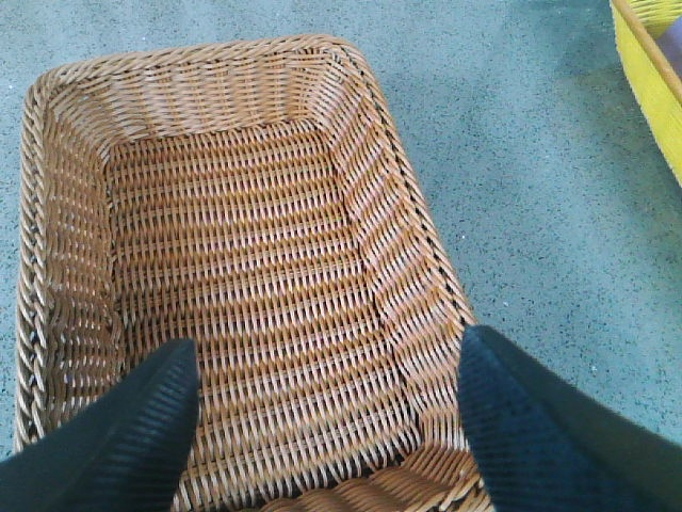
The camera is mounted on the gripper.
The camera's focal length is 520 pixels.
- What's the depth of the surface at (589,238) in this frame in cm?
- 41.5 cm
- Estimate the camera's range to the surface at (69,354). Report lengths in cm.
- 28.8 cm
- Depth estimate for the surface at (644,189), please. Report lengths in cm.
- 44.1 cm
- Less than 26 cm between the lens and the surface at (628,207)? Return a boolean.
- false
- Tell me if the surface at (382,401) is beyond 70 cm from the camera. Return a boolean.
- false
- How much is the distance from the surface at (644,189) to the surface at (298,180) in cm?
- 28.8 cm
